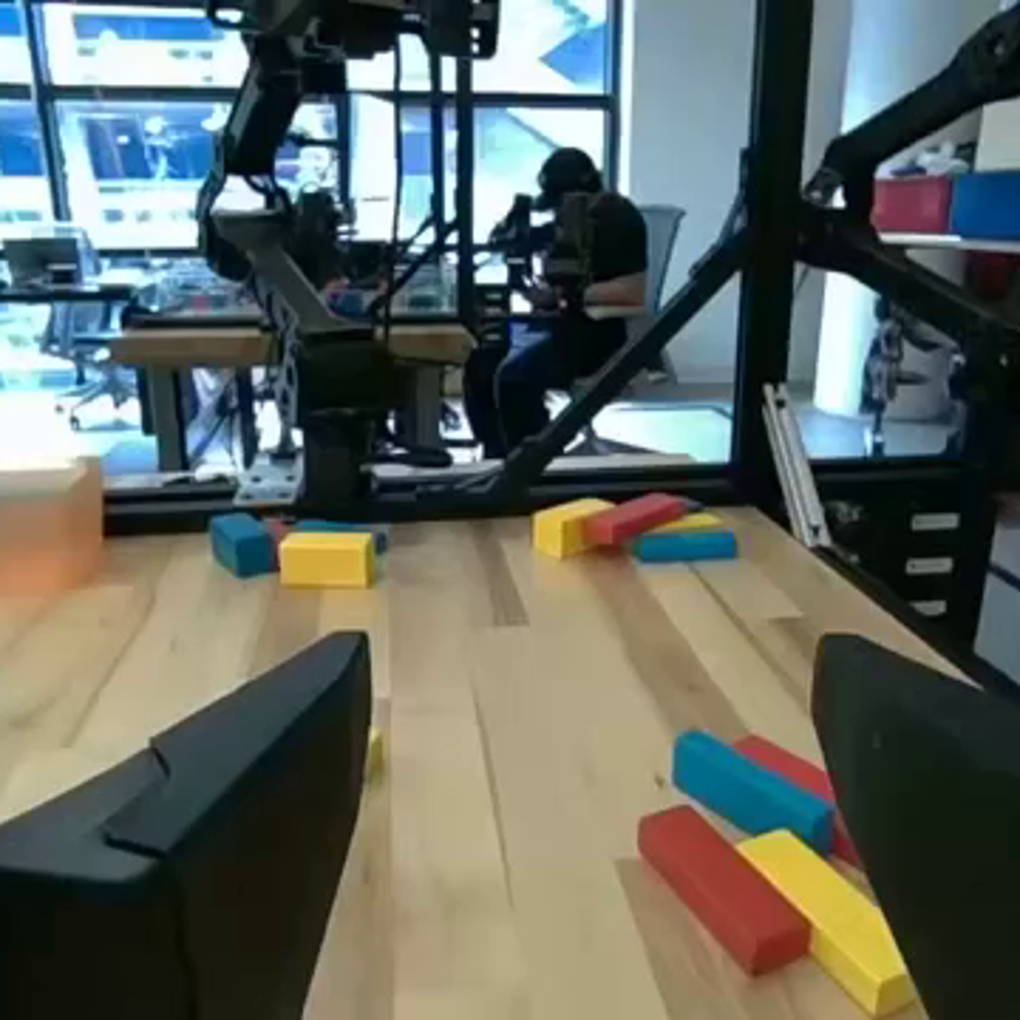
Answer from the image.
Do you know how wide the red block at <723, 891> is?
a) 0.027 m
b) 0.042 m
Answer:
a
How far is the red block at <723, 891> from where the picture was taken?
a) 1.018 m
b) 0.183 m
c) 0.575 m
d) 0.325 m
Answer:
d
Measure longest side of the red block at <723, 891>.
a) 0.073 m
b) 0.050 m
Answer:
a
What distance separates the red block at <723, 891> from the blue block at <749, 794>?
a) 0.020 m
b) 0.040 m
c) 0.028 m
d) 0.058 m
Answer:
d
